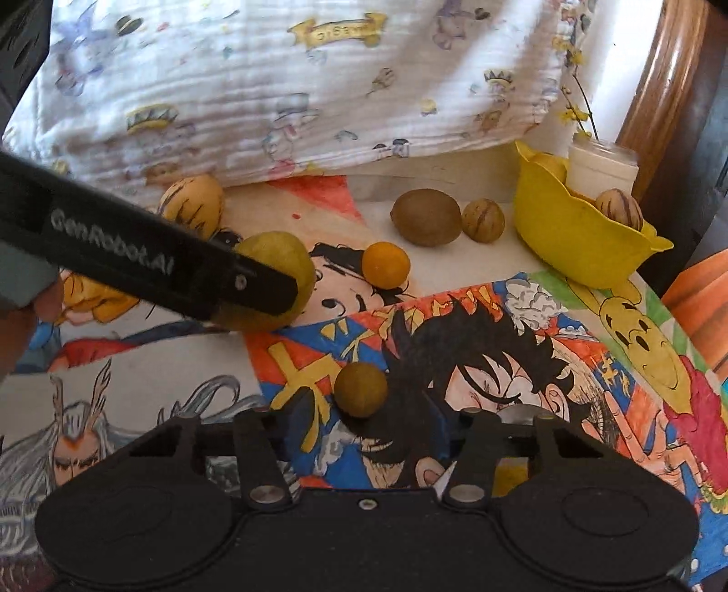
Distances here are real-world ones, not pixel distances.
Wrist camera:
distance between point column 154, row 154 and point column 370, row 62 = 16.9 centimeters
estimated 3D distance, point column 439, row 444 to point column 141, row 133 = 26.4 centimeters
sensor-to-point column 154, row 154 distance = 18.2 centimeters
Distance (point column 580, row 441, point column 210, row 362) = 16.3 centimeters
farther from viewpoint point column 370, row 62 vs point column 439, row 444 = Point column 370, row 62
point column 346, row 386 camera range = 16.2 centimeters
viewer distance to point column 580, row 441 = 7.0 centimeters
